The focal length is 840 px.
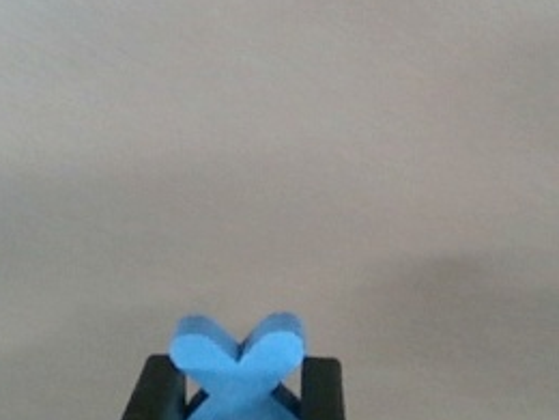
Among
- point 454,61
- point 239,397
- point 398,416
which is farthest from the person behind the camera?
point 398,416

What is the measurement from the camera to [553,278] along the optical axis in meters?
0.21

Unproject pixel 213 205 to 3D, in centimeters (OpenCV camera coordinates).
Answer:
(-1.7, -0.1, 21.4)

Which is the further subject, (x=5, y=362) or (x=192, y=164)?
(x=5, y=362)

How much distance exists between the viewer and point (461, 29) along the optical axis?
19.4 cm

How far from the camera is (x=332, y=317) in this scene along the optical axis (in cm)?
21.7

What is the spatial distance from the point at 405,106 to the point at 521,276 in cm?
5.1

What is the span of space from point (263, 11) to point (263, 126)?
28mm

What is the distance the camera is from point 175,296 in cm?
22.2

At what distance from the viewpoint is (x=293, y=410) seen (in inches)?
6.29

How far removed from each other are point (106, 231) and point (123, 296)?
18 mm

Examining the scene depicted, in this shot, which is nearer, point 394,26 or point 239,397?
point 239,397

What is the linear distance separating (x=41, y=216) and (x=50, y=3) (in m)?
0.06

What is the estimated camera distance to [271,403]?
0.516 ft

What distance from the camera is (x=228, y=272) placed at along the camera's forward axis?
218mm

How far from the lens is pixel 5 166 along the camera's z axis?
0.723ft

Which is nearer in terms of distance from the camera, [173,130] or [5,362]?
[173,130]

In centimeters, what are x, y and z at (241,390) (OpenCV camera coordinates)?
(-0.7, 3.3, 15.6)

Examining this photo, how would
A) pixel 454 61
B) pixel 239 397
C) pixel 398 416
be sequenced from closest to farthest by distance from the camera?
pixel 239 397 → pixel 454 61 → pixel 398 416

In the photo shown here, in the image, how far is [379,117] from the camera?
7.97 inches

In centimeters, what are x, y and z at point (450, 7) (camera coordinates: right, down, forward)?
(4.1, -4.8, 19.4)

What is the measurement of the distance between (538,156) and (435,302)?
4.4 centimetres

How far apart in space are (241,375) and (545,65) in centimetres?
10.2
